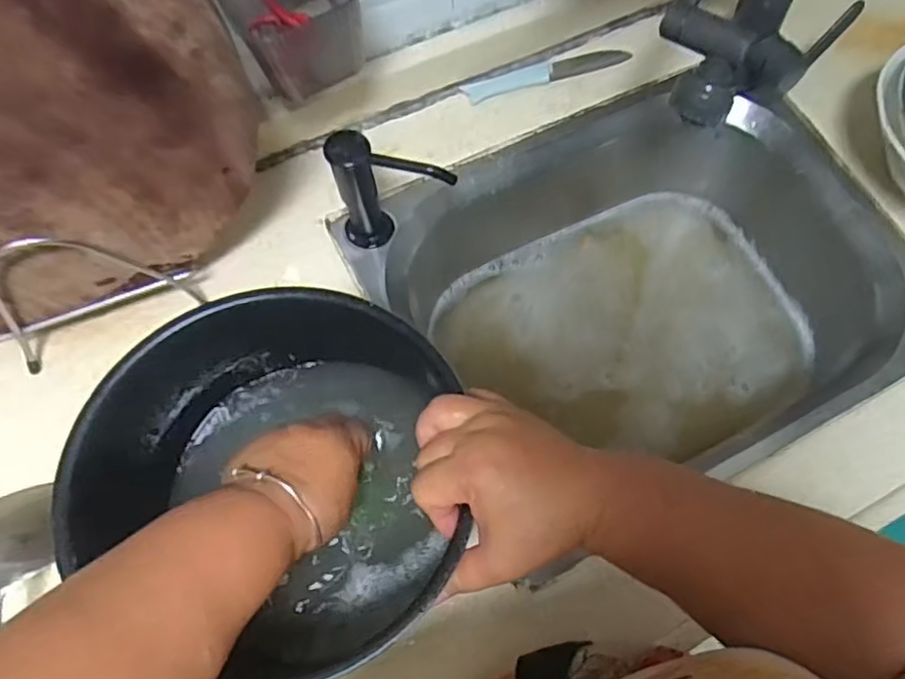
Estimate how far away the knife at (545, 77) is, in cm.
68.7
